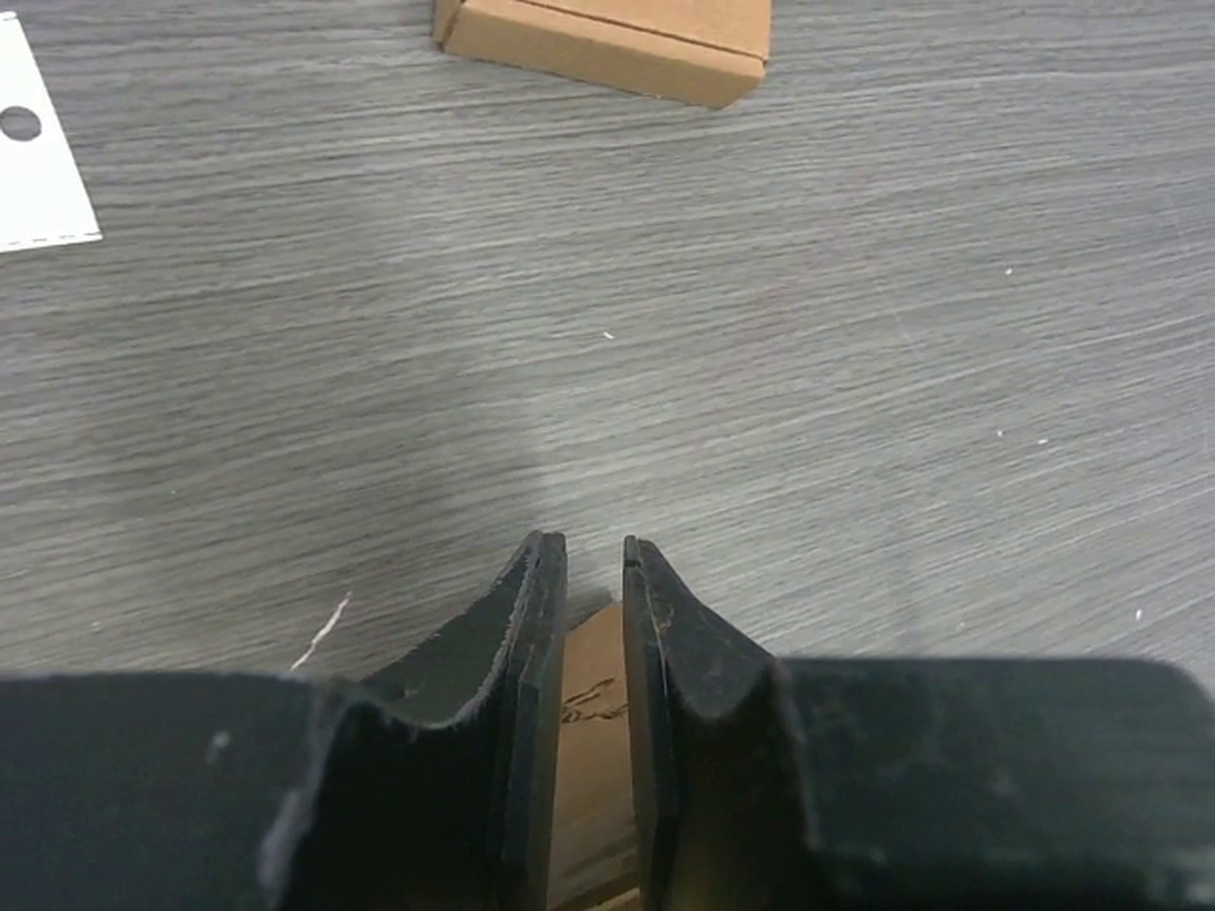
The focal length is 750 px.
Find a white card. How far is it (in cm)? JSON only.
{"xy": [44, 198], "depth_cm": 16.5}
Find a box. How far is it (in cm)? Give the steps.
Pixel: (697, 52)
Opposite edges: (454, 54), (767, 54)
Apparent size = 767 - 454 = 313 px
Actual size: about 8.2 cm
Depth = focal length * actual size / apparent size = 750 * 8.2 / 313 = 19.6 cm
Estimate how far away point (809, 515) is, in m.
0.24
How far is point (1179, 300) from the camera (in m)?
0.29
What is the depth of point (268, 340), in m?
0.18
